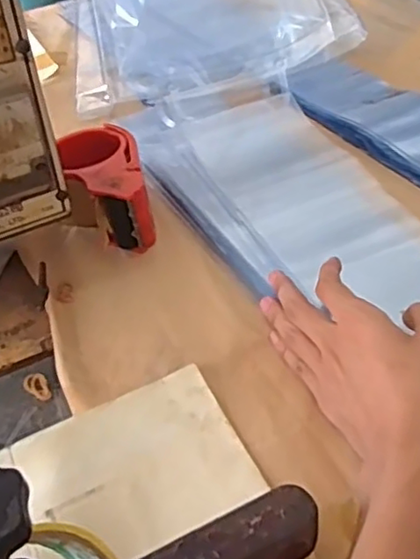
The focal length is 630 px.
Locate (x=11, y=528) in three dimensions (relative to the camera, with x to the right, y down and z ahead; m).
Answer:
(-0.060, 0.075, 0.205)

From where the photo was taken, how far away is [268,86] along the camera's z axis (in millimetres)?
683

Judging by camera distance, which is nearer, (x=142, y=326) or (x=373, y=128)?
(x=142, y=326)

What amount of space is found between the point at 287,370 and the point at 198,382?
61mm

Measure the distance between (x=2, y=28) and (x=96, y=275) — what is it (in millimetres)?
224

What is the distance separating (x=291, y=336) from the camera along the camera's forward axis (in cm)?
42.6

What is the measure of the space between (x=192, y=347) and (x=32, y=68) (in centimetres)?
21.7

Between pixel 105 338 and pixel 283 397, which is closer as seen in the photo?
pixel 283 397

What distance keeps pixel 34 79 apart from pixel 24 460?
233mm

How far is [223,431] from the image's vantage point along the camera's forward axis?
1.333ft

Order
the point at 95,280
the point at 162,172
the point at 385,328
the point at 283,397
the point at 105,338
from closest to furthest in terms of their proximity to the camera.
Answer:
the point at 385,328, the point at 283,397, the point at 105,338, the point at 95,280, the point at 162,172

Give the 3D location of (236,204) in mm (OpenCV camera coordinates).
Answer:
(23, -64, 537)

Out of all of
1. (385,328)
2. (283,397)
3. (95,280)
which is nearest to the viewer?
(385,328)

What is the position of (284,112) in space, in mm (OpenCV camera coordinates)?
(76, -170, 624)

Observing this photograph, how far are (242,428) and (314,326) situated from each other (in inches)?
3.07

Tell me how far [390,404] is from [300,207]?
8.66 inches

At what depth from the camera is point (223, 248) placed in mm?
515

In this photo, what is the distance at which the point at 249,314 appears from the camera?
0.476 meters

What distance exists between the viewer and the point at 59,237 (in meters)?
0.561

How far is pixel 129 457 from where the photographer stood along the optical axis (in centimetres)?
39.6

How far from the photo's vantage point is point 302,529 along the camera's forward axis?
31.2 centimetres

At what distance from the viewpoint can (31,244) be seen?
550 millimetres

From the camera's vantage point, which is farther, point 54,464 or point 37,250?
point 37,250
